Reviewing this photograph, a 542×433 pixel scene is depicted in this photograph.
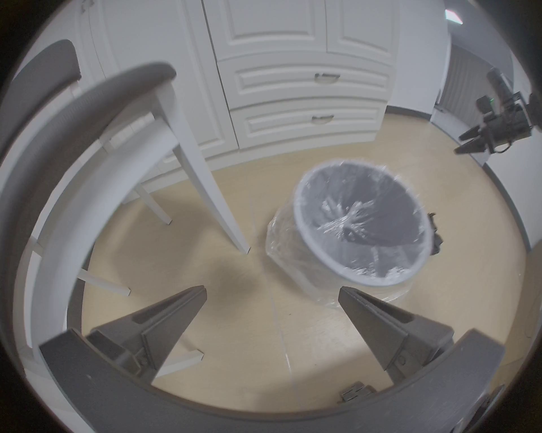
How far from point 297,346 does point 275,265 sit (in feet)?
0.723

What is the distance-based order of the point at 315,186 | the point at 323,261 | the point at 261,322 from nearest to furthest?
the point at 323,261
the point at 315,186
the point at 261,322

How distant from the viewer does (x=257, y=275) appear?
38.7cm

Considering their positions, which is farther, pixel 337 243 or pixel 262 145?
pixel 262 145

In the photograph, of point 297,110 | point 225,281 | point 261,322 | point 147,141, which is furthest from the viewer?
point 297,110

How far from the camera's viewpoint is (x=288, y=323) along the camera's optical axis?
30.9 centimetres

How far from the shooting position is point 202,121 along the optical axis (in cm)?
47.7

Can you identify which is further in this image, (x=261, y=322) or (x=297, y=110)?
(x=297, y=110)

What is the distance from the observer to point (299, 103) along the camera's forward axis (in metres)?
0.501

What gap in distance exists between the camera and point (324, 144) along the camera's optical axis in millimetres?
699

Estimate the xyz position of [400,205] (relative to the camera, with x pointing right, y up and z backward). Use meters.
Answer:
(0.245, 0.021, -0.218)

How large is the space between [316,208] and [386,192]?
148 millimetres

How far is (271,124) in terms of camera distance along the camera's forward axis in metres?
0.560

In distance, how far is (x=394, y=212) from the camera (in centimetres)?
23.5

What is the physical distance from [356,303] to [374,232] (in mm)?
280

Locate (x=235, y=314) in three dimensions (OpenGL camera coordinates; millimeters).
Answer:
(-92, -254, -331)

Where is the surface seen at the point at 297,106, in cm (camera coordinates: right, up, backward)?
(10.9, 45.6, -50.9)

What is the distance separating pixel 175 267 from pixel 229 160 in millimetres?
521

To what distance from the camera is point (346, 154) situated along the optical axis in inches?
25.92

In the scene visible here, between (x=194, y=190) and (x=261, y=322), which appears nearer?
(x=261, y=322)

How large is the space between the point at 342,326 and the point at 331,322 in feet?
0.106

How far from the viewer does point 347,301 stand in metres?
0.073

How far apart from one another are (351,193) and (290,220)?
17.3 centimetres
